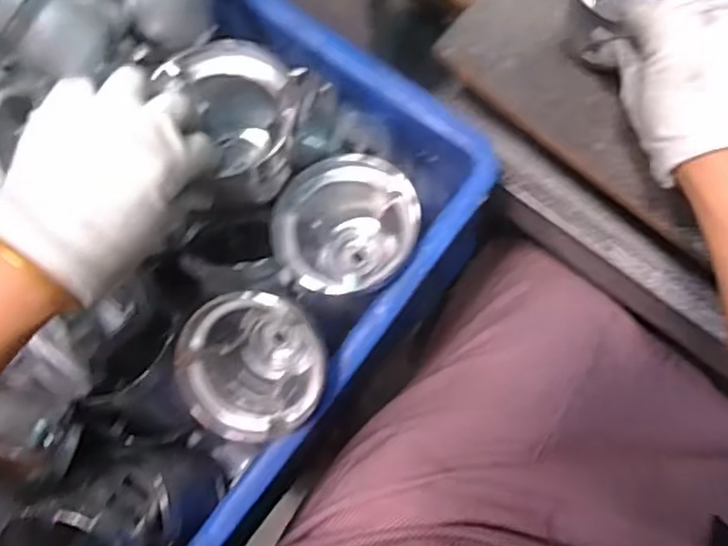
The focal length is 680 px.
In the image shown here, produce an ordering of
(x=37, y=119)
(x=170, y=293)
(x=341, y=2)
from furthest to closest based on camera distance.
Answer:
(x=170, y=293), (x=341, y=2), (x=37, y=119)

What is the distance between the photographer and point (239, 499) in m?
0.442

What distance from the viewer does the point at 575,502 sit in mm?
549

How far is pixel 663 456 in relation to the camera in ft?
1.949

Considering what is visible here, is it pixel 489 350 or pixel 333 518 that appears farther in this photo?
pixel 489 350

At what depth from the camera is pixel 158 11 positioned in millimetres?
474

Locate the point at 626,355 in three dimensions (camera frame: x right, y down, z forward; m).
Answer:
(0.248, 0.078, 0.642)

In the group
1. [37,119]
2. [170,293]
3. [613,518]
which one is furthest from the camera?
[613,518]

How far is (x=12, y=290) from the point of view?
30.9 cm

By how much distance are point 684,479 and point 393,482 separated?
0.849 feet

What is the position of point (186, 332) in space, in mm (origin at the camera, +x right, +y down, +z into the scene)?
(-113, 38, 435)

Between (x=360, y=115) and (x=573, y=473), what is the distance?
0.342m

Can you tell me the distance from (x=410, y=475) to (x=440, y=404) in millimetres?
70

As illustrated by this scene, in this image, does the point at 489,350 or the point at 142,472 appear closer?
the point at 142,472

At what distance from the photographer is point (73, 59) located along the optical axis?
1.496 feet

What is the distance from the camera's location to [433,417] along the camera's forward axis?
0.557 m

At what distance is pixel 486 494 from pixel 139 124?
36.9 cm

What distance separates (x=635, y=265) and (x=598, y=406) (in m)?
0.157

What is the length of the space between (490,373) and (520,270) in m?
0.169

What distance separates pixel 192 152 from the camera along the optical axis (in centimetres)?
35.5

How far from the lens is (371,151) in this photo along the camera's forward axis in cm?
48.0

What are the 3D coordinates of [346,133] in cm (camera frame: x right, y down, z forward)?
(-1.2, -9.7, 47.2)

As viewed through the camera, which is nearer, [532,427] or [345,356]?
[345,356]
